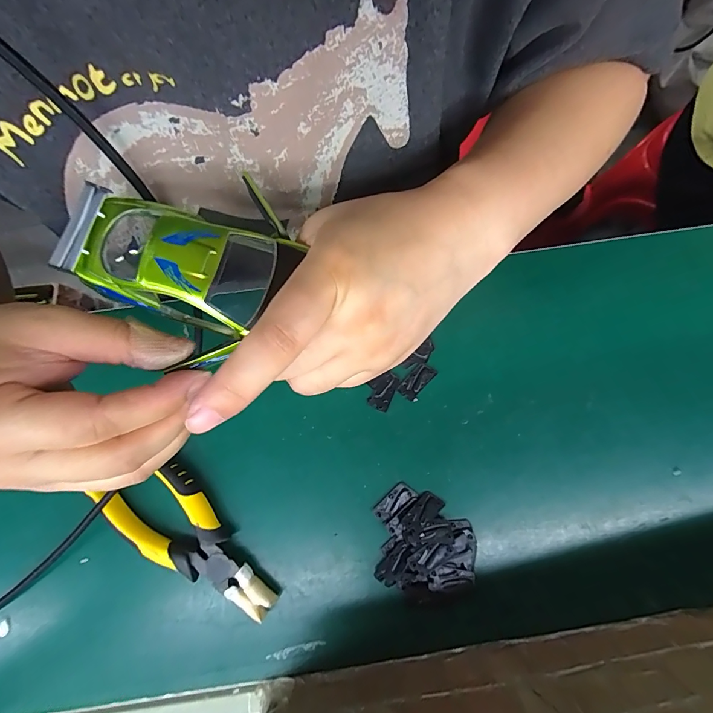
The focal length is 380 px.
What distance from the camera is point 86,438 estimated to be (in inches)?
5.84

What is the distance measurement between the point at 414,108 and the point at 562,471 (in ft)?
0.91

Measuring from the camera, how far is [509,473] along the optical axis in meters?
0.30

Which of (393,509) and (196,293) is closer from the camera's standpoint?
(196,293)

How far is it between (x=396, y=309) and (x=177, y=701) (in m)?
0.32

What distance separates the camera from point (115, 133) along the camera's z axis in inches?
7.39

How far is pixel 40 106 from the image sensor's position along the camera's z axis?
0.18m

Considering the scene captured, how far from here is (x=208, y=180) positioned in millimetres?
214

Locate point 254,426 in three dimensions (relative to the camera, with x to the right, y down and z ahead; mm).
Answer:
(-83, 57, 317)

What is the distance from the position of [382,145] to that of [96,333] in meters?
0.17

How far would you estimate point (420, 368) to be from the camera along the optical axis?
0.32 meters

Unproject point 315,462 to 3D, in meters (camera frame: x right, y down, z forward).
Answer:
(-0.032, 0.085, 0.311)

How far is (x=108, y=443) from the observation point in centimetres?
15.9

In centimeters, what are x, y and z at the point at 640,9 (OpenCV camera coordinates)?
(14.8, -18.1, 19.2)

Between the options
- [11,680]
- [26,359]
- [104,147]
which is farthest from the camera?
[11,680]

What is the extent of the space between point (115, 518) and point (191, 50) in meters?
0.30

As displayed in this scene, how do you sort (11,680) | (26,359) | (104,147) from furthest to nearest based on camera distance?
(11,680)
(104,147)
(26,359)

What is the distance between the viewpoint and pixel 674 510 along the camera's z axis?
28.7 cm

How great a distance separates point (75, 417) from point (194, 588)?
0.691 feet

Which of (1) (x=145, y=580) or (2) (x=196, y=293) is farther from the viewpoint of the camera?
(1) (x=145, y=580)

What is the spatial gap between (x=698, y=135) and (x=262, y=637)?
807mm

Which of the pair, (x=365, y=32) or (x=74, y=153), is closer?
(x=365, y=32)

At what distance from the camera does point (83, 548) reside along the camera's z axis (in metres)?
0.30
